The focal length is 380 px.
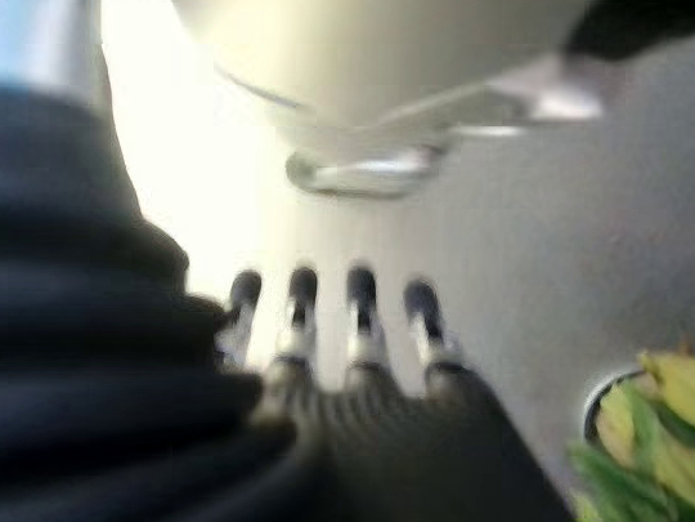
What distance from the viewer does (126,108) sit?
0.520 m

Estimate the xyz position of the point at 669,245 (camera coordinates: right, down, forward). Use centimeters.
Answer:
(48.7, -2.3, 64.1)

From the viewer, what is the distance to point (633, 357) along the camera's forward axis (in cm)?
68.0

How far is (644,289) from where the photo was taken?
0.657 meters

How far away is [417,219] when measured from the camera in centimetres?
61.6

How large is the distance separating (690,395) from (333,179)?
48.8 cm

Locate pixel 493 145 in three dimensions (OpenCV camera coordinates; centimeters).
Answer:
(21.2, -17.1, 59.9)

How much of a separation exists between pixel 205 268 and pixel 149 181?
152 mm

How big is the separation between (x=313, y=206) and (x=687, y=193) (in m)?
0.554

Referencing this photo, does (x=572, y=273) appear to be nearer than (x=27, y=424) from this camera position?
No

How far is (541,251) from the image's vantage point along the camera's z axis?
641mm

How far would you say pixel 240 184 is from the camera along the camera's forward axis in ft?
1.850

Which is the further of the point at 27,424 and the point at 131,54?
the point at 131,54

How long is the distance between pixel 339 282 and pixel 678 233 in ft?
1.695

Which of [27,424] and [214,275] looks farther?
[214,275]

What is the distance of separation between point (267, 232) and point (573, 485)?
712 mm

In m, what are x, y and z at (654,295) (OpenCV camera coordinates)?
(0.479, 0.055, 0.658)

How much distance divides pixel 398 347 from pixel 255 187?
1.151 feet

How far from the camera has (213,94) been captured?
0.536 metres

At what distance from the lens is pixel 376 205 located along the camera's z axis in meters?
0.605

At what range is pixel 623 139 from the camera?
0.606 metres
